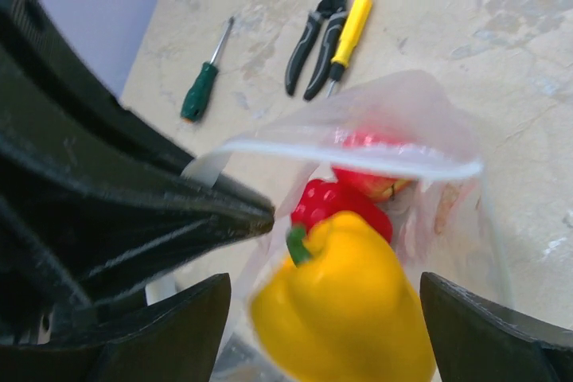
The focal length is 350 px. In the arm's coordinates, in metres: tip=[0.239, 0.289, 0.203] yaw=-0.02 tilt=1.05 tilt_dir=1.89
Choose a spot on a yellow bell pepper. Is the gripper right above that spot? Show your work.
Yellow bell pepper: pixel (339, 320)
Where the gripper would land: (322, 280)
Gap right in the picture: about 0.010 m
Gap up in the picture: about -0.016 m
Picture right, in the arm's axes = (cos(yaw), sin(yaw)) = (cos(-0.02), sin(-0.02)) = (1.000, -0.020)
Picture up, in the arm's axes = (-sin(yaw), cos(yaw)) = (0.020, 1.000)
Move = gap right * picture right + gap up * picture up = 0.010 * (1.000, -0.020) + (-0.016) * (0.020, 1.000) = (0.010, -0.016) m
New position = tip + move = (0.239, 0.289) + (0.010, -0.016) = (0.249, 0.273) m
Length of the move = sqrt(0.010^2 + (-0.016)^2) = 0.019 m
Lined up (within 0.02 m)? 0.019 < 0.02, so yes
